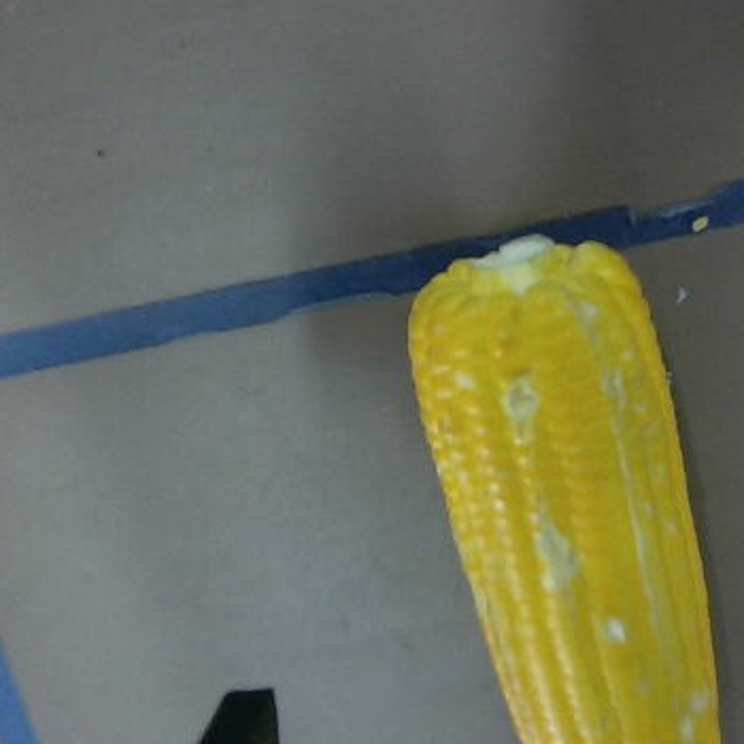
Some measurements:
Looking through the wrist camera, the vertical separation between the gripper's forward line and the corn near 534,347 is 2 inches up.
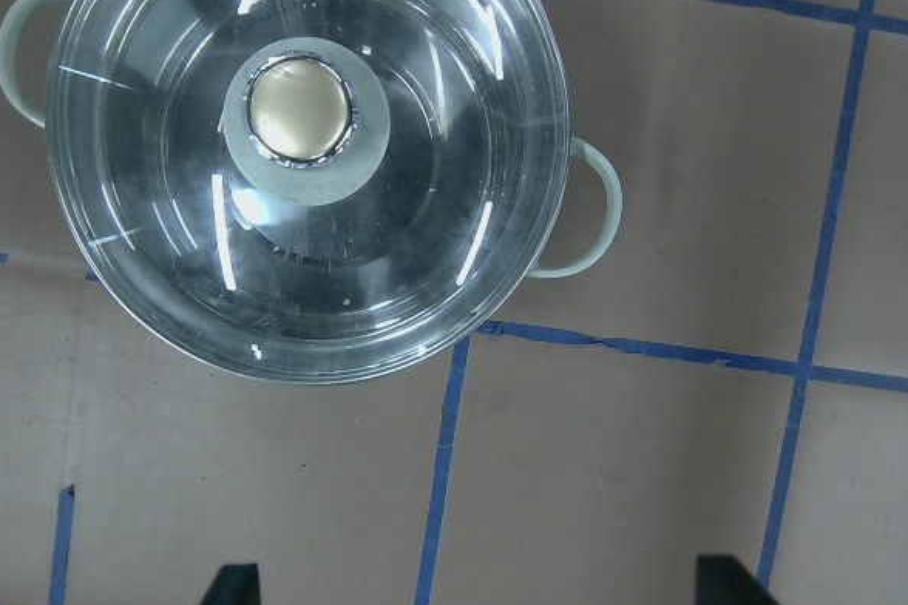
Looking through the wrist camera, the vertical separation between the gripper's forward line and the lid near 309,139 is 4 inches up.
